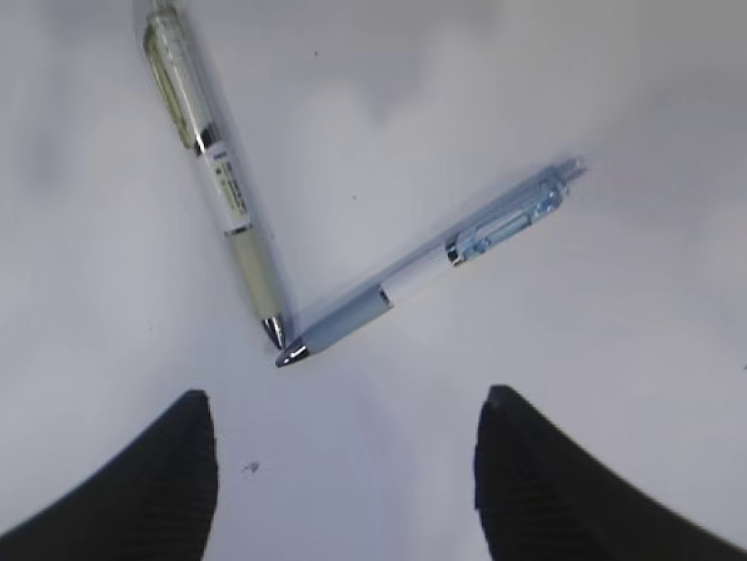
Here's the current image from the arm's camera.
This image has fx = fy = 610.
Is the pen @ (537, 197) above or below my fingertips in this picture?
above
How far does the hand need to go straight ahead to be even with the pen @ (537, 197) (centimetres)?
13.2
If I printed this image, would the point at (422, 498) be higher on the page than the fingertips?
no
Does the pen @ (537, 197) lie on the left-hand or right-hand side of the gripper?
right
